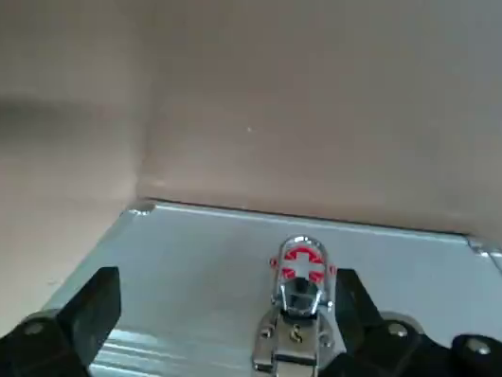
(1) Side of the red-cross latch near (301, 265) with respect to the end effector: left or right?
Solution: Right
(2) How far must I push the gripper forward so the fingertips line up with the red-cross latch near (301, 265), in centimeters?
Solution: 4.7 centimeters
